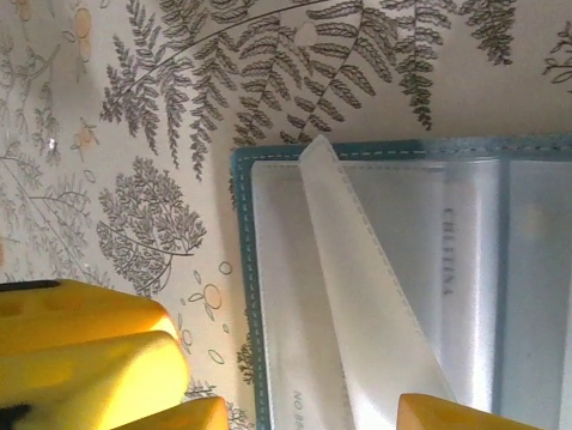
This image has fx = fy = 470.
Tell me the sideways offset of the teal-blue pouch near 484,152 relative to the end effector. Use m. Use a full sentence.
Relative to the jaws, the side-to-side position of the teal-blue pouch near 484,152 is 0.032 meters to the right.

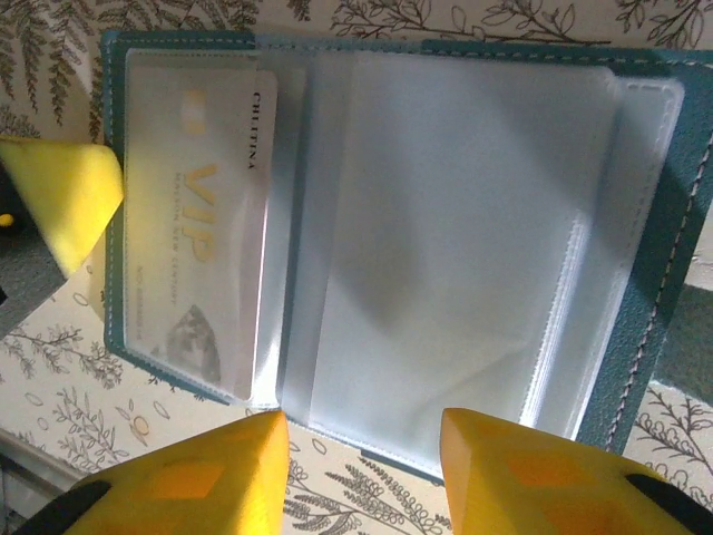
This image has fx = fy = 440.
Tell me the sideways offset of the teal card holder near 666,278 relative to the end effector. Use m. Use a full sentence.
Relative to the jaws, the side-to-side position of the teal card holder near 666,278 is 0.056 meters to the right.

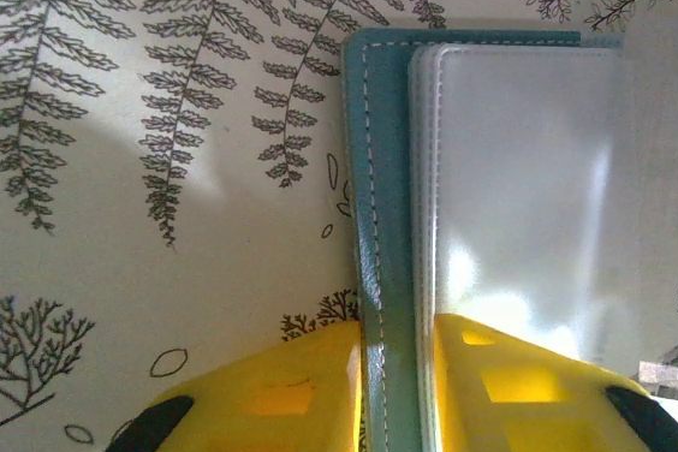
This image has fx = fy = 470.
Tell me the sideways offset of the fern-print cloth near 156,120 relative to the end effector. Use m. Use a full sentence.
Relative to the jaws, the side-to-side position of the fern-print cloth near 156,120 is 0.041 meters to the left.

